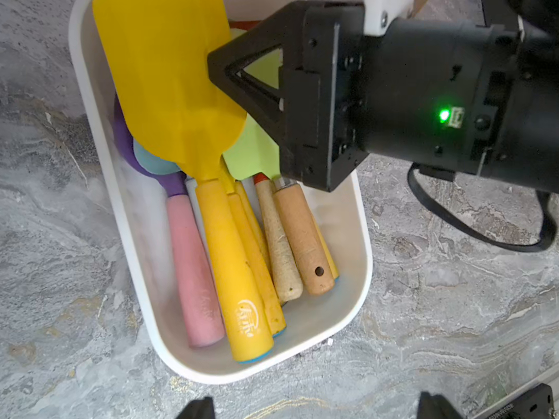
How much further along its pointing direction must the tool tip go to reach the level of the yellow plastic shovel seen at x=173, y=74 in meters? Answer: 0.132 metres
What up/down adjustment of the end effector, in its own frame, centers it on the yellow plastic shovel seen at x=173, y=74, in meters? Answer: Up by 0.067 metres
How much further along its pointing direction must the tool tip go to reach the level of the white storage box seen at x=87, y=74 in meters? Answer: 0.137 metres
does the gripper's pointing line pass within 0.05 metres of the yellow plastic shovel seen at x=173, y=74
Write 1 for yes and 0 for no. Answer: 0
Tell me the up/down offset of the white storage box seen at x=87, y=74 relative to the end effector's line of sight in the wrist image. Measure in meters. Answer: Up by 0.066 metres
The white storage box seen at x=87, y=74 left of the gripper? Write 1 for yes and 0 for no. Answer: 1
